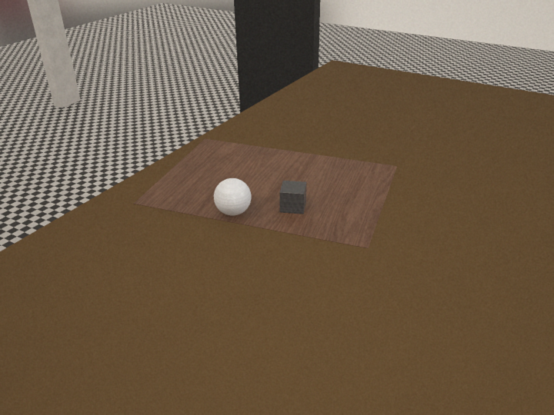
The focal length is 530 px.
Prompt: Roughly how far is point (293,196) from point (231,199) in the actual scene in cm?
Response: 9

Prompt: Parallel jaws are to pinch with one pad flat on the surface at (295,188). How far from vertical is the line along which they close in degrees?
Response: 0

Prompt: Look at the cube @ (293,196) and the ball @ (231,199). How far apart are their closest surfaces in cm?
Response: 4

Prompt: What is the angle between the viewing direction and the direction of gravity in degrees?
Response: 58

